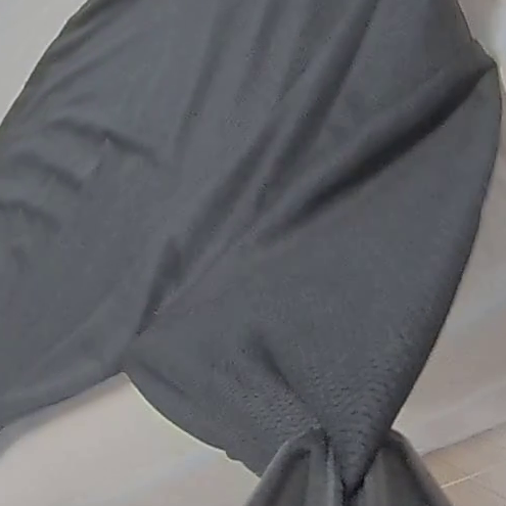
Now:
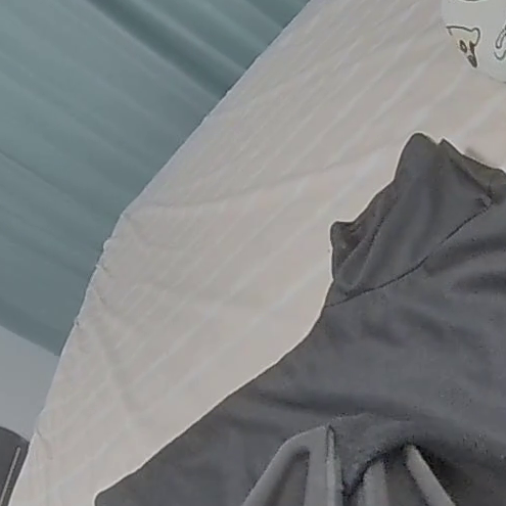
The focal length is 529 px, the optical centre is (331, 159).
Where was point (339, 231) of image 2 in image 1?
out of view
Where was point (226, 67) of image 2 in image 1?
out of view
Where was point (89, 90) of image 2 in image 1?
out of view
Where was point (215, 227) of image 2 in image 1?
out of view
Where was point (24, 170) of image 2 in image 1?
out of view
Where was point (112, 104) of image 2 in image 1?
out of view
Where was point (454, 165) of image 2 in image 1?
out of view
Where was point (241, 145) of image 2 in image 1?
out of view
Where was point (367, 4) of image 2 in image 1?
out of view
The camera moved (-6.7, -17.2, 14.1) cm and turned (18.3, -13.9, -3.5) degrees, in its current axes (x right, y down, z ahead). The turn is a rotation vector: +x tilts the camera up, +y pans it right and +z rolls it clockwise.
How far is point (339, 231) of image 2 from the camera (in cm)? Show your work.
Match in image 1: out of view, so can't triangulate
Estimated depth ≈ 44.8 cm
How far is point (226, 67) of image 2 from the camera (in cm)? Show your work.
Match in image 1: out of view, so can't triangulate
Estimated depth ≈ 170.1 cm
